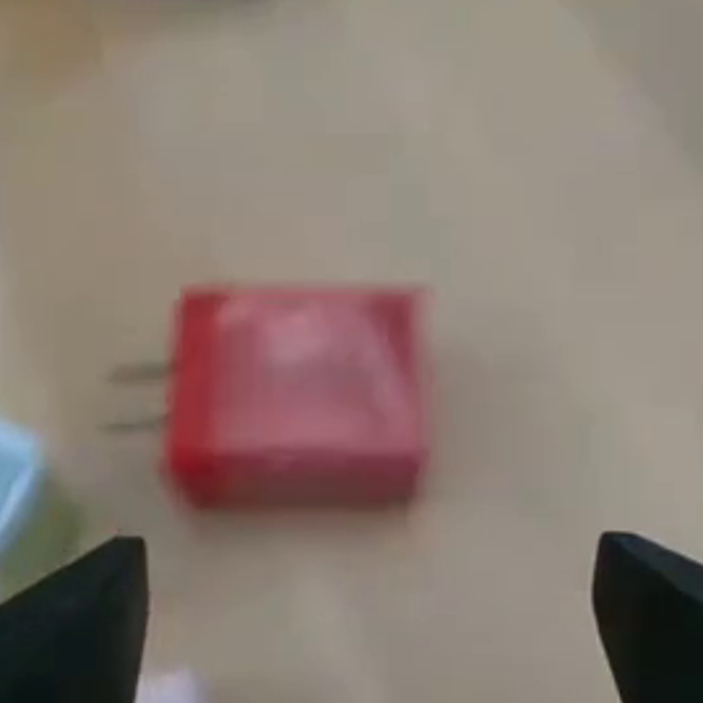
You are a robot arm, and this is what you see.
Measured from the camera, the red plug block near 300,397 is 7 in away.
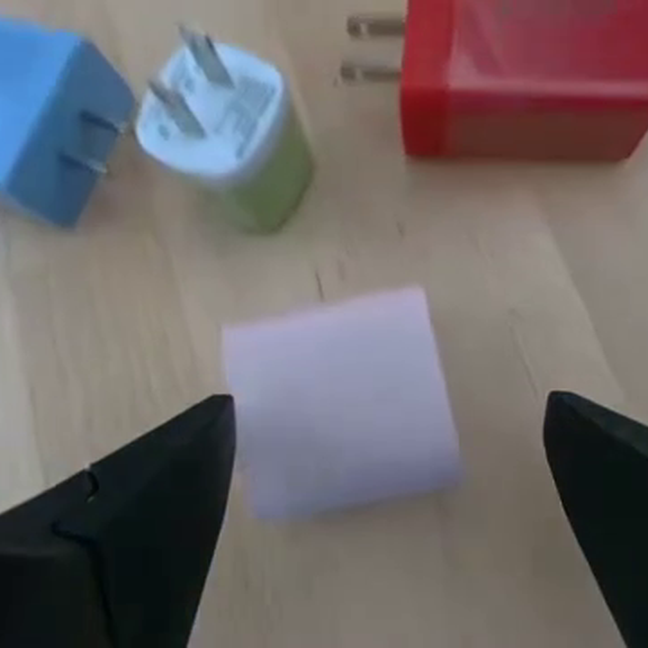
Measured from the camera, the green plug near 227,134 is 5 in away.
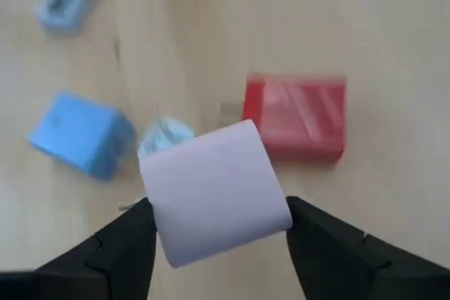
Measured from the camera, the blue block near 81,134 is 7 in away.
